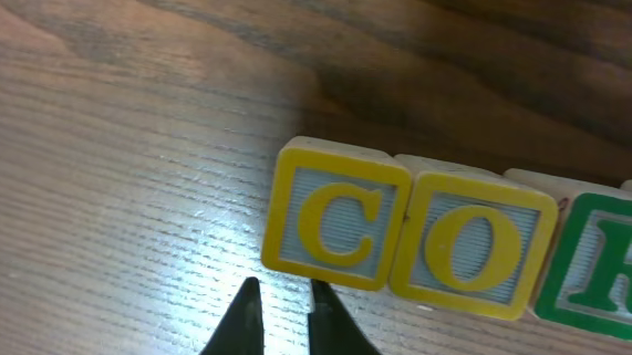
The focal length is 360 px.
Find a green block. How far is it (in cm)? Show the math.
Pixel: (583, 302)
Opposite edges: (581, 329), (612, 196)
Size in the image = sqrt((612 - 581)**2 + (329 - 196)**2) = 137 px
Physical size ~ 2.9 cm
Distance = focal length * physical size / size in the image = 360 * 2.9 / 137 = 7.6 cm
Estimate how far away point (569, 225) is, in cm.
7.4
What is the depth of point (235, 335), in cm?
6.6
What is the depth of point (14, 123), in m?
0.121
